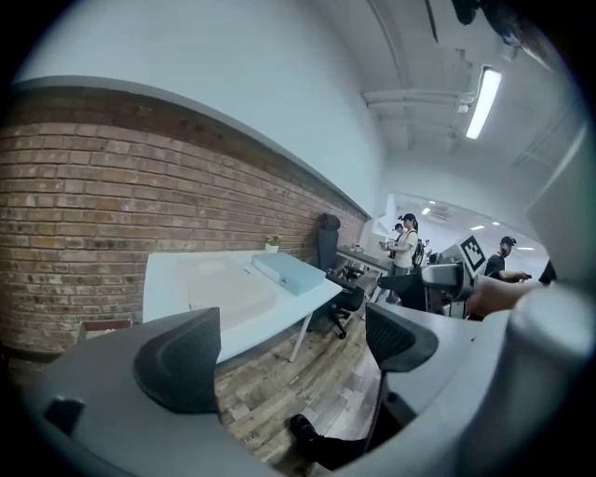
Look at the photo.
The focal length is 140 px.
What's the range from the camera to the spot at pixel x=377, y=219? Round it. -> Around 2.9m.
Seen from the camera, which is farther off, the spot at pixel x=406, y=150 or the blue case located at x=290, y=272? -> The spot at pixel x=406, y=150.
Next: the spot at pixel x=269, y=307 or the spot at pixel x=389, y=203, which is closer to the camera? -> The spot at pixel x=269, y=307.
Estimate the camera's range to the spot at pixel x=309, y=355. Round it. -> Around 1.0m.
Tell me the distance from the viewpoint to the spot at pixel x=284, y=294. Round it. -> Around 0.5m.
From where this photo was taken, how far away is the spot at pixel x=372, y=194? Round it. -> Around 2.3m.
